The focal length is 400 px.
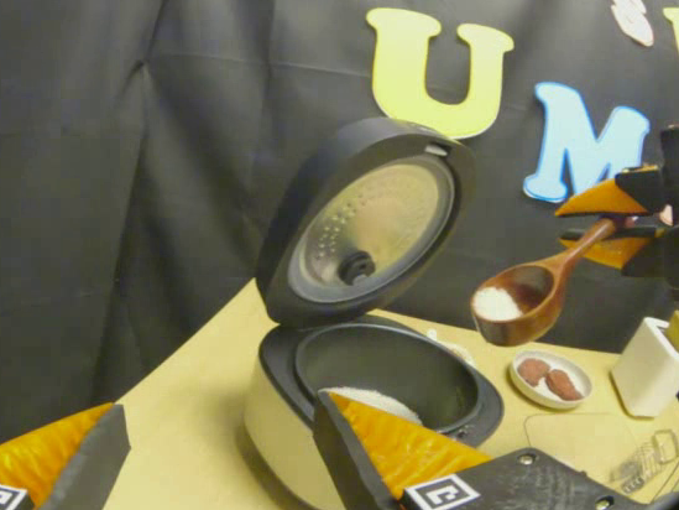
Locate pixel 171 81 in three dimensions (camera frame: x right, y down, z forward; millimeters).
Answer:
(-407, -507, 848)

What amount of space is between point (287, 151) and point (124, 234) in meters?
0.52

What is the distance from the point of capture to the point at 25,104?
0.52 metres

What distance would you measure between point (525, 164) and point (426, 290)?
43.5 centimetres

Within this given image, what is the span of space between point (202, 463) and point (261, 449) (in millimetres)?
89

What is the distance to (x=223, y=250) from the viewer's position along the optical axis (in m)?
0.99

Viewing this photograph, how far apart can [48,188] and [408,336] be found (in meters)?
0.74

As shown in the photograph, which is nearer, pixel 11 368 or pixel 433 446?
pixel 433 446

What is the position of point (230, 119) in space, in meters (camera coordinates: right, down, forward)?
(-0.254, -0.377, 0.886)

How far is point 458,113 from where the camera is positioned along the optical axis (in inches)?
34.08

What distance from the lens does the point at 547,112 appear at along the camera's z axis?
2.808 feet

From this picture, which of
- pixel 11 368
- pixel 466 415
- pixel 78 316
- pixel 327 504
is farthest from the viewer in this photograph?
pixel 78 316

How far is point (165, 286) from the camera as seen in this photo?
1.02 m

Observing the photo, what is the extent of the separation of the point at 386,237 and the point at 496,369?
546mm

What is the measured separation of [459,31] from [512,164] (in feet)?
1.26

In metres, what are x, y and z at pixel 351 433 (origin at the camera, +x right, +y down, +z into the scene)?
(0.008, 0.067, 0.120)

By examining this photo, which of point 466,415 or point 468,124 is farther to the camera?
point 468,124

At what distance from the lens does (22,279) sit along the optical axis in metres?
0.62

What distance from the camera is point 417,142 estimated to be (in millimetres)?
349

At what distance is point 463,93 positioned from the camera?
85.8 cm

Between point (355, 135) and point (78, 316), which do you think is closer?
point (355, 135)

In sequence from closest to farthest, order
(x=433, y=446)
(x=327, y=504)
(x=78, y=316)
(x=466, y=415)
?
1. (x=433, y=446)
2. (x=327, y=504)
3. (x=466, y=415)
4. (x=78, y=316)

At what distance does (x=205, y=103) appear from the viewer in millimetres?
872
